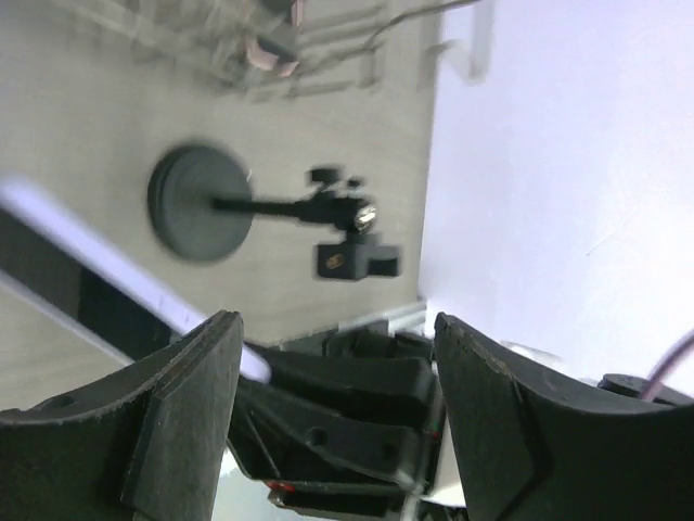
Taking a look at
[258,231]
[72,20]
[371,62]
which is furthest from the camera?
[371,62]

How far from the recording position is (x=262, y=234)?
18.58 inches

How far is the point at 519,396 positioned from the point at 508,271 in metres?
0.819

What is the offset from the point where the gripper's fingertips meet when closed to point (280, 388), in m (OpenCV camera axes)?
(-0.031, 0.046, 0.069)

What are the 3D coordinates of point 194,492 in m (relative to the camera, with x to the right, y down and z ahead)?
(-0.036, 0.054, 0.099)

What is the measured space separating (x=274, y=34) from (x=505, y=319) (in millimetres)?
670

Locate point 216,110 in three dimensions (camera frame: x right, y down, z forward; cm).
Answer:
(-12.3, -14.2, 39.5)

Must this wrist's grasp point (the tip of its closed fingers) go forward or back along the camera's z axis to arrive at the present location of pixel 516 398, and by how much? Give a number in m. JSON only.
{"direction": "back", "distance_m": 0.070}

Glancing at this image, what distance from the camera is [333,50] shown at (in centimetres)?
54.2

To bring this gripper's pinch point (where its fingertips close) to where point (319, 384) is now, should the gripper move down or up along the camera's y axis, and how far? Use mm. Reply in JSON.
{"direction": "down", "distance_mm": 42}

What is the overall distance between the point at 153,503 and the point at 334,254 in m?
0.205

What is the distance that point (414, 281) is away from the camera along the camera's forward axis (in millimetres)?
884

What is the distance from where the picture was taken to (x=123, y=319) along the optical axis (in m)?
0.186

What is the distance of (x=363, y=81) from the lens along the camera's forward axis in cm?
61.4

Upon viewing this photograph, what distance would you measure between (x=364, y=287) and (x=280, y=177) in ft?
0.897

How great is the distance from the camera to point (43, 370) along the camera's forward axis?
29.5 cm

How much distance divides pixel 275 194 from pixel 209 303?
14.4 cm

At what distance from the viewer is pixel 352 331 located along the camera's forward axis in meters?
0.660

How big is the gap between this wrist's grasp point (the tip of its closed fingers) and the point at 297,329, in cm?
41.1

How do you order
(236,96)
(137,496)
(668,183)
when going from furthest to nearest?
(668,183) > (236,96) > (137,496)

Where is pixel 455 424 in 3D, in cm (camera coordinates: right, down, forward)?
(3.1, 4.6, 12.1)

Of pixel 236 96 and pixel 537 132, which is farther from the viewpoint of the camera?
pixel 537 132

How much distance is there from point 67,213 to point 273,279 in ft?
0.777

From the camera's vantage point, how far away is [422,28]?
76.6 cm

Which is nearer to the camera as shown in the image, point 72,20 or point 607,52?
point 72,20

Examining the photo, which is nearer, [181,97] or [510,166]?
[181,97]

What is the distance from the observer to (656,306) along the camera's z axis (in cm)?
73.1
